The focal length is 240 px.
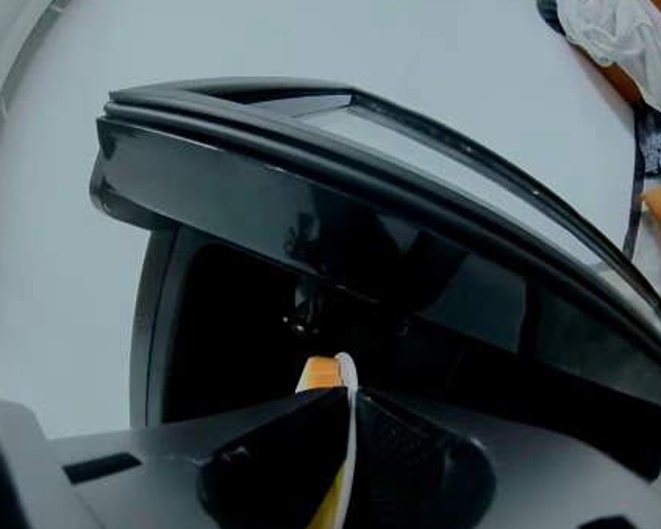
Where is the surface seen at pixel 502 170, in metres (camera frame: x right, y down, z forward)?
(0.270, -0.153, 0.308)

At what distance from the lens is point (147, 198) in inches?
3.12

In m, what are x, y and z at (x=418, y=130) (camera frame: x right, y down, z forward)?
(0.128, -0.203, 0.314)

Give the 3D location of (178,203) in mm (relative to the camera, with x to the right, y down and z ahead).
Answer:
(-55, -22, 78)

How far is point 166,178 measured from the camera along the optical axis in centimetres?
7.5

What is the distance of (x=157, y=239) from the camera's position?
0.396ft

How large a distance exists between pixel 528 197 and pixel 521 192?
0.02 metres

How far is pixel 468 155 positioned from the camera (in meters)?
0.31

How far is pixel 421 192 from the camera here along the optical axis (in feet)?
0.21

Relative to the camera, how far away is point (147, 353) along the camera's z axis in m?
0.13

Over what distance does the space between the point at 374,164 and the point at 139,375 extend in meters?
0.20

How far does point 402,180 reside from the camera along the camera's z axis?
0.06 metres

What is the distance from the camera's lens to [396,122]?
0.31m

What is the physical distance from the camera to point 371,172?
2.49 inches
